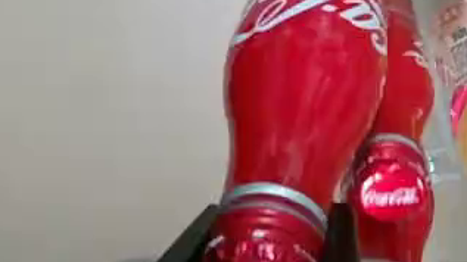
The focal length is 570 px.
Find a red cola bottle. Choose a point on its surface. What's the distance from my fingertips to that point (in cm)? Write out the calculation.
Where the fingertips would meet: pixel (277, 231), depth ≈ 15.6 cm
Red cola bottle: pixel (305, 53), depth ≈ 15.9 cm
Forward = object depth - fingertip depth = 15.9 - 15.6 = 0.3 cm
Right of the fingertips ≈ 0.8 cm
Down from the fingertips ≈ -4.9 cm
Straight-line distance = √(forward² + right² + down²) = √(0.3² + 0.8² + (-4.9)²) = 5.0 cm
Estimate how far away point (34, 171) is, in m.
0.66
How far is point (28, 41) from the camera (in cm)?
58.7
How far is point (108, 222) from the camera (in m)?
0.69
